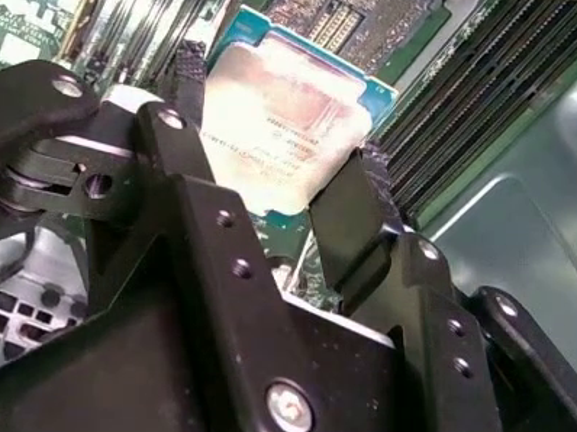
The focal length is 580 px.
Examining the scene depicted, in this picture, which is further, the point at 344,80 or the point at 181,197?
the point at 344,80

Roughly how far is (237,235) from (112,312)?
0.83 inches

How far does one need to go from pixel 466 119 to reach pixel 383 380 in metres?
0.163

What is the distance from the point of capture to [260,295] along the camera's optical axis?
0.076 metres

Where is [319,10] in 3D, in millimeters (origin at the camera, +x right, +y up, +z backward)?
(11, 71, -197)

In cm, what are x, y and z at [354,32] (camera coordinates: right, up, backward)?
(2.3, 6.5, -20.3)

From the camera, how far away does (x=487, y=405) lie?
0.280ft

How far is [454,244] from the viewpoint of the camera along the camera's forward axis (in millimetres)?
250

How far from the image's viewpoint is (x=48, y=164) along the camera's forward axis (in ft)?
0.307

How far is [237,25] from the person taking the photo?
0.131 metres

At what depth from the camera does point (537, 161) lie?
0.228m

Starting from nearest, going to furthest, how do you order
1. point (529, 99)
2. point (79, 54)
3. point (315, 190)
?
point (315, 190) < point (79, 54) < point (529, 99)

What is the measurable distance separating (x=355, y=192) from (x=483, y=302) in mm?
41

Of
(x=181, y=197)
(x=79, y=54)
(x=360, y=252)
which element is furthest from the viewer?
(x=79, y=54)

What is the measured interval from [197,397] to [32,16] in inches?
6.96

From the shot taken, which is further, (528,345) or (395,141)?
(395,141)

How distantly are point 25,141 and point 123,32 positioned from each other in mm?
123

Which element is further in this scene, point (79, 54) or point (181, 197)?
point (79, 54)

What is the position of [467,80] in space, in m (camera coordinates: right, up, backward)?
(0.066, 0.051, -0.219)

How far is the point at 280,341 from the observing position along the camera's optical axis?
71 millimetres

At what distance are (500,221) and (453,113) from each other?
1.79 inches

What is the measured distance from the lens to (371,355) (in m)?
0.091

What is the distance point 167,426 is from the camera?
6.2 centimetres
